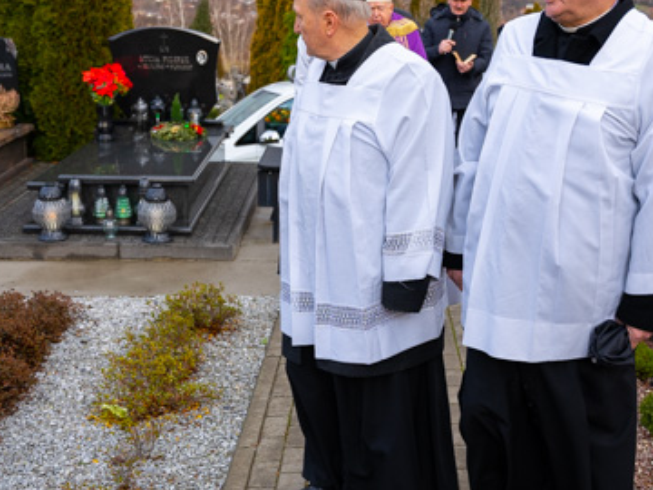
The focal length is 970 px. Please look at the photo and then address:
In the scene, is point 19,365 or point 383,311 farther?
point 19,365

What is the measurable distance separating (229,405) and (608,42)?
3.09 meters

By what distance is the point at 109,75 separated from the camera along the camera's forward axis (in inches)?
407

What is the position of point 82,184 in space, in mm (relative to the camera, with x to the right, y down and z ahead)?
(-2211, -552, 8790)

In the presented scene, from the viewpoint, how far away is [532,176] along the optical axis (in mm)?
3284

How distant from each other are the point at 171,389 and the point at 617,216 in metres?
2.98

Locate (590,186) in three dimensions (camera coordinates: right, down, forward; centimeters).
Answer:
(88, -20, 322)

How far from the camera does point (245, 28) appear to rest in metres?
31.1

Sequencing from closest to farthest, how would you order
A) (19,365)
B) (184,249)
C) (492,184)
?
(492,184) < (19,365) < (184,249)

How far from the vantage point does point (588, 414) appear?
11.2ft

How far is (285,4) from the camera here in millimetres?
14534

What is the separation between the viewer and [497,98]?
3455 mm

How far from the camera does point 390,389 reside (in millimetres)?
3650

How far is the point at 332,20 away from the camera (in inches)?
140

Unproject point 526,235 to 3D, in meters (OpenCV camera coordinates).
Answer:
(0.69, -0.03, 3.32)

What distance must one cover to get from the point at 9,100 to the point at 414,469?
30.0 feet

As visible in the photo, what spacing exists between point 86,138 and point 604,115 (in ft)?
32.9

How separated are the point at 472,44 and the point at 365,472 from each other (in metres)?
6.57

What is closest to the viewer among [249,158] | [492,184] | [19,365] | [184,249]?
[492,184]

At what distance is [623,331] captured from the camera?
10.8 ft

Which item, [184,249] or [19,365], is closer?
[19,365]

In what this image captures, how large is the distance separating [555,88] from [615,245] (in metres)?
0.58

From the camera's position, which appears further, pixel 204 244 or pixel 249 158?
pixel 249 158
